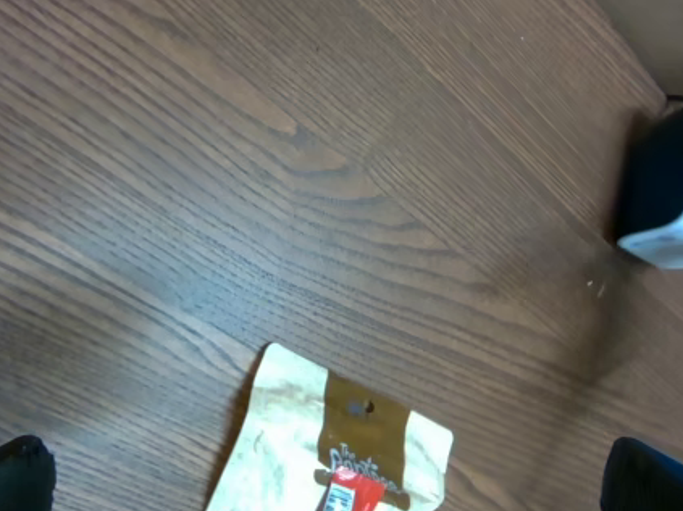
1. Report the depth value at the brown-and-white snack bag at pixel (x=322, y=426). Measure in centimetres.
28.9cm
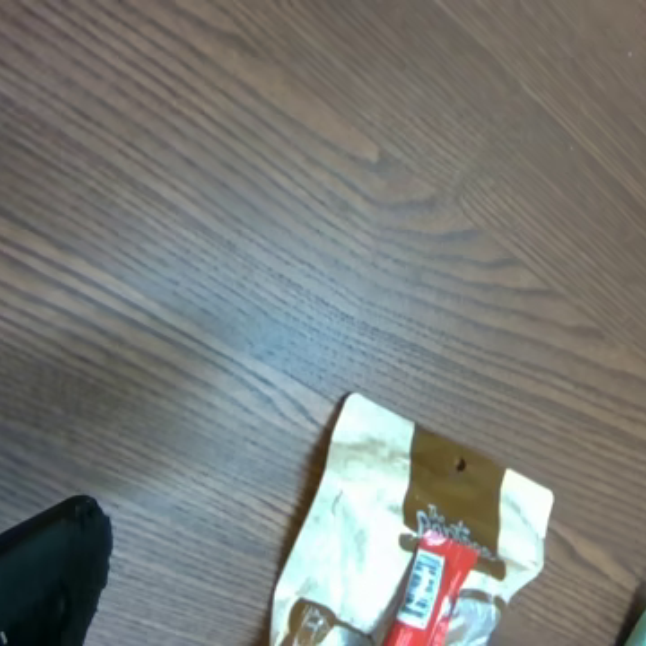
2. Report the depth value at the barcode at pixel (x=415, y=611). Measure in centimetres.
26.8cm
